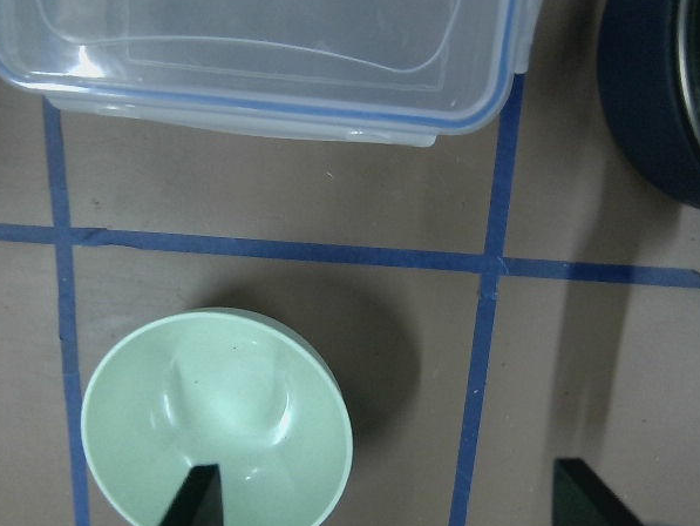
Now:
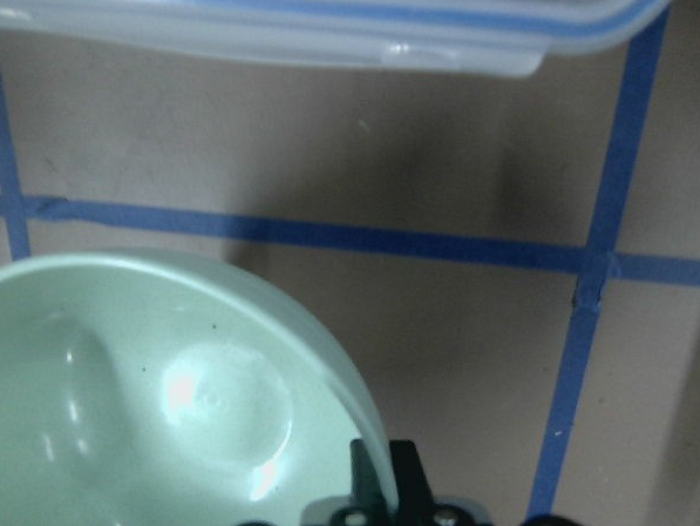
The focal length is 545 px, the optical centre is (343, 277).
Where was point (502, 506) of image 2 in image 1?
[439, 454]
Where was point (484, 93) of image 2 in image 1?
[410, 153]
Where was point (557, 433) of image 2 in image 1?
[475, 392]
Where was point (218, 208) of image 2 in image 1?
[224, 234]
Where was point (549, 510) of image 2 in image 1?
[474, 454]
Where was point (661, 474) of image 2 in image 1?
[549, 418]
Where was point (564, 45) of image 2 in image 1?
[447, 131]
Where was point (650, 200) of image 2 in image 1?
[522, 221]
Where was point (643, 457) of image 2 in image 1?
[535, 406]
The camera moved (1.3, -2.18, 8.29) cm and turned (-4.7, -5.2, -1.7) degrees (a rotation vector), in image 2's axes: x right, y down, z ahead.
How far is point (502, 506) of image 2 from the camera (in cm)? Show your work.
Match in image 1: (439, 454)
Lens distortion: small
With the camera's turn undone = (439, 454) rotated by (4.7, 5.2, 1.7) degrees = (483, 412)
Shift in y = 412 − 506 = -94 px
Pixels from centre = 412 − 277 = 135 px
Depth = (focal length × move down − pixels from centre × move ahead) ÷ shift = (545 × (-2.18) − 135 × 8.29) ÷ (-94) = (-1188.1 − 1119.15) ÷ (-94) = -2307.25 ÷ (-94) = 24.5 cm
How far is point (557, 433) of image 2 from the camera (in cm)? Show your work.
Match in image 1: (475, 392)
Lens distortion: small
With the camera's turn undone = (475, 392) rotated by (4.7, 5.2, 1.7) degrees = (524, 353)
Shift in y = 353 − 433 = -80 px
Pixels from centre = 353 − 277 = 76 px
Depth = (focal length × move down − pixels from centre × move ahead) ÷ shift = (545 × (-2.18) − 76 × 8.29) ÷ (-80) = (-1188.1 − 630.04) ÷ (-80) = -1818.14 ÷ (-80) = 22.7 cm
